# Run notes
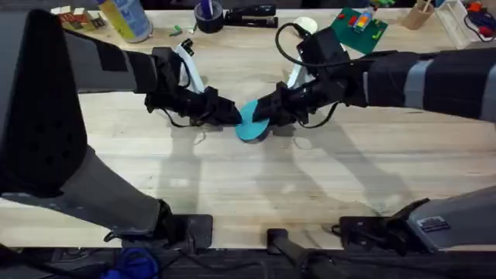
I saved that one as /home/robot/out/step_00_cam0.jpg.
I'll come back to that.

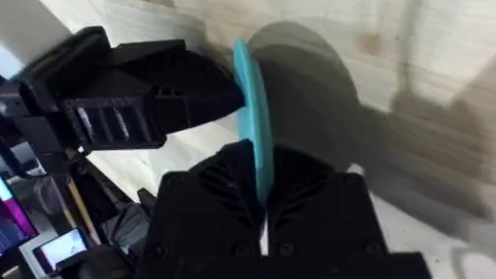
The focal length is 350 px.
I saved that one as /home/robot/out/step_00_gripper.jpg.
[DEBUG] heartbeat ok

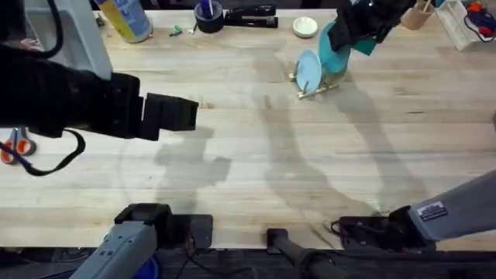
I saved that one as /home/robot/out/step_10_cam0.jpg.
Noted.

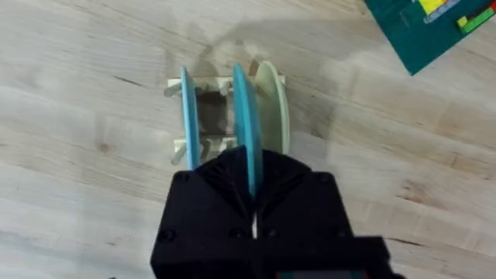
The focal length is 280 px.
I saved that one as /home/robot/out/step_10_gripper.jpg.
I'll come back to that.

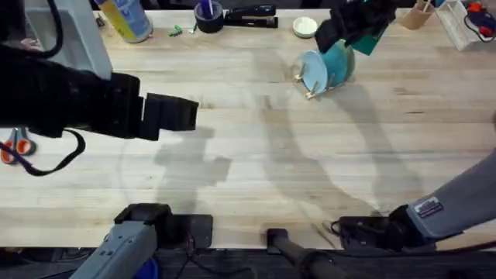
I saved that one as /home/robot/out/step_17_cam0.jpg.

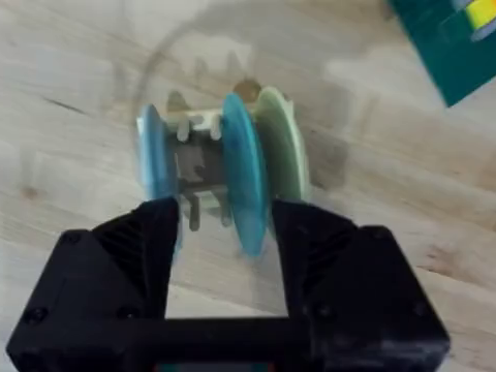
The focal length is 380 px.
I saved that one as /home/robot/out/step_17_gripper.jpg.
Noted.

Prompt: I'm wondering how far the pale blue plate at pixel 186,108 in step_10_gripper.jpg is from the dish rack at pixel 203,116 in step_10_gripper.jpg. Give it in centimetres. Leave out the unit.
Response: 10.0

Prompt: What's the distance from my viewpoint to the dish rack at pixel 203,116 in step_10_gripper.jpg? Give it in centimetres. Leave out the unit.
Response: 32.8

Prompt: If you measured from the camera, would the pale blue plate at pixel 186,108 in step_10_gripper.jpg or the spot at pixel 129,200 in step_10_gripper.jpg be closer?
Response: pale blue plate at pixel 186,108 in step_10_gripper.jpg

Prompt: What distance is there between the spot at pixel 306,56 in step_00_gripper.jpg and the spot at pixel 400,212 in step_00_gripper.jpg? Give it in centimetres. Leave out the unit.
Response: 10.2

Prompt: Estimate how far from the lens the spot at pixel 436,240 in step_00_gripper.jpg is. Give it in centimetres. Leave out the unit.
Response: 18.7

